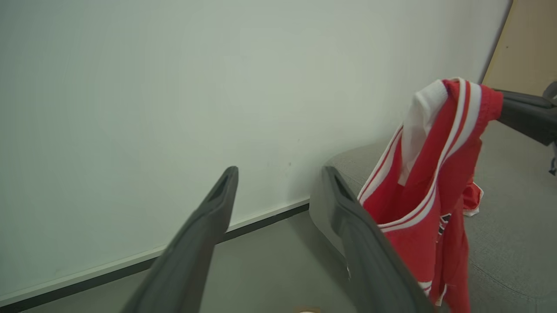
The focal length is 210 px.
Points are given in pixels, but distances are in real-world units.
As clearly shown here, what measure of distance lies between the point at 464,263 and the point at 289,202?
1.966 feet

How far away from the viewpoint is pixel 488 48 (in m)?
1.032

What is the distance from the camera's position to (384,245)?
7.1 cm

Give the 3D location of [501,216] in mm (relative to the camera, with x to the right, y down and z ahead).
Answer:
(456, 104, 410)

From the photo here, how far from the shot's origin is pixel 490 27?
0.940 meters

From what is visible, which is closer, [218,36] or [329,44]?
[218,36]

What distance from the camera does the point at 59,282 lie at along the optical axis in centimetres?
49.6

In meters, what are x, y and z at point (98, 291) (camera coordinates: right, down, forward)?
(-0.496, 0.343, 0.545)

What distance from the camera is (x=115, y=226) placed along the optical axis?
0.525 meters

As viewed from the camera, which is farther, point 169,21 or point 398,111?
point 398,111

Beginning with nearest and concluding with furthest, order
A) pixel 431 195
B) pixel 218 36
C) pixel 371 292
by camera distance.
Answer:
pixel 371 292 → pixel 431 195 → pixel 218 36

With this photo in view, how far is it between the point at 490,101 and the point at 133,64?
1.783 feet

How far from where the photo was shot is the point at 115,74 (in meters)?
0.397

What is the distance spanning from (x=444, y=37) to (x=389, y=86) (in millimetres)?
328

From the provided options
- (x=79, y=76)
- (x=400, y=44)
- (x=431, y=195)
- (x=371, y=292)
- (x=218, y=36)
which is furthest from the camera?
(x=400, y=44)

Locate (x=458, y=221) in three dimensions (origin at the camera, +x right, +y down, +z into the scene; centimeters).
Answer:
(20.7, 6.5, 23.6)

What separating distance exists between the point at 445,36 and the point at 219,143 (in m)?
0.977

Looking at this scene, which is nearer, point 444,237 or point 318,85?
point 444,237

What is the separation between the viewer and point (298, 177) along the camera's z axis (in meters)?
0.788

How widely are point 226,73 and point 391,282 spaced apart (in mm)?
534

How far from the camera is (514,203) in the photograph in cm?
44.0

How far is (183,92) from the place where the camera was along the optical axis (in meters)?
0.473

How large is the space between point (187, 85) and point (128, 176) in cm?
25.9
